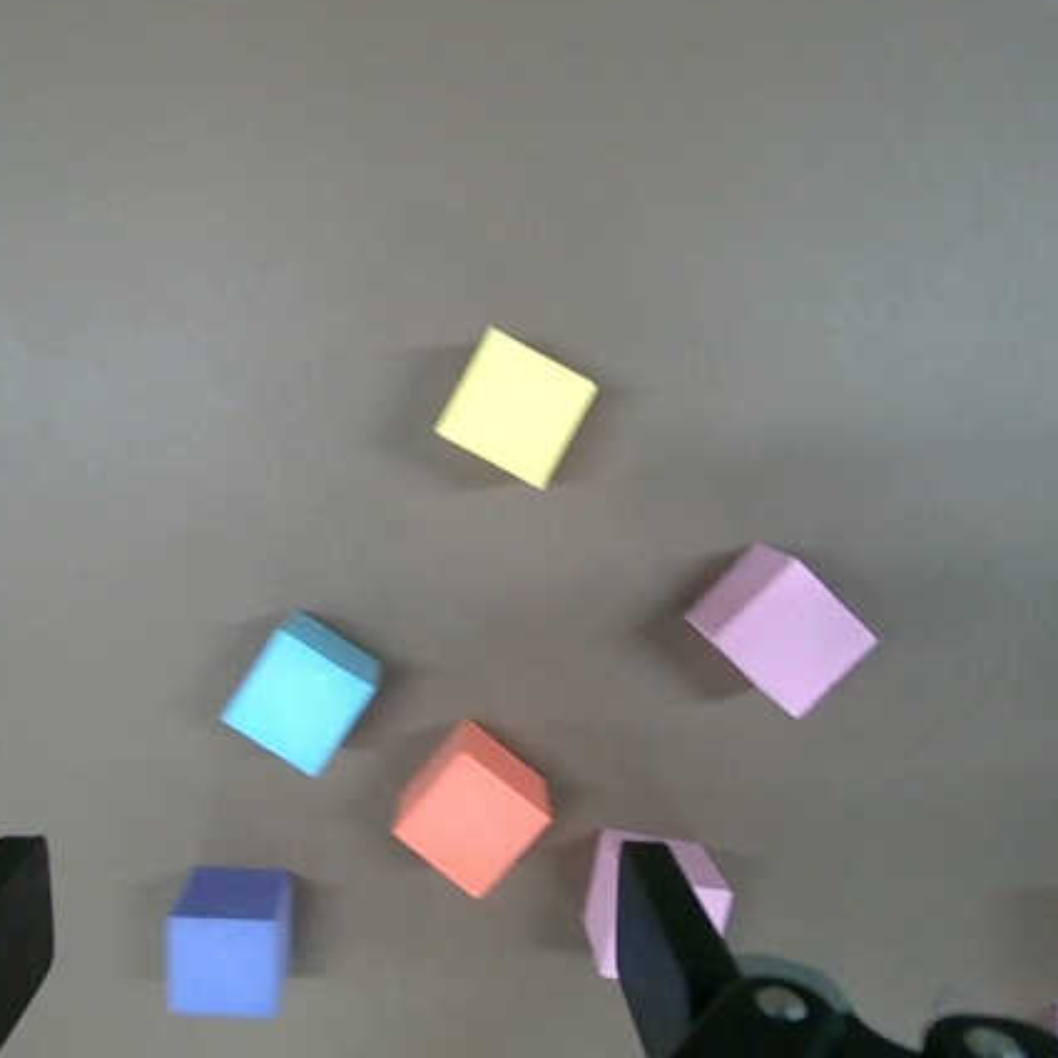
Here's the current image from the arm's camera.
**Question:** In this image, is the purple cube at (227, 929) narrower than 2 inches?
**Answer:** No.

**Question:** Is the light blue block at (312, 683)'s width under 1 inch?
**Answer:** No.

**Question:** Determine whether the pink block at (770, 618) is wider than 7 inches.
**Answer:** No.

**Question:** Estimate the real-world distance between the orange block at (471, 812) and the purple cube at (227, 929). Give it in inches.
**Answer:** Approximately 6.0 inches.

